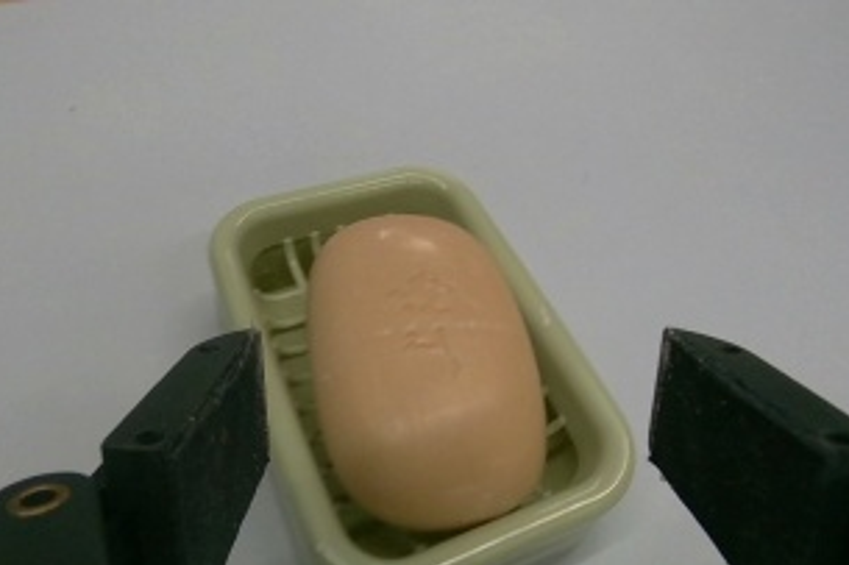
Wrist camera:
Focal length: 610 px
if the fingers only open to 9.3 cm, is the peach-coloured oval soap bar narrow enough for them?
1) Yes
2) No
1
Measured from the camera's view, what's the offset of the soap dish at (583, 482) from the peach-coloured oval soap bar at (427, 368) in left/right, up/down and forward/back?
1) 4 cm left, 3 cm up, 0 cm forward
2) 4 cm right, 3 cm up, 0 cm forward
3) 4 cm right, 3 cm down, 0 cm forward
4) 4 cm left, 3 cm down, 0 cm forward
3
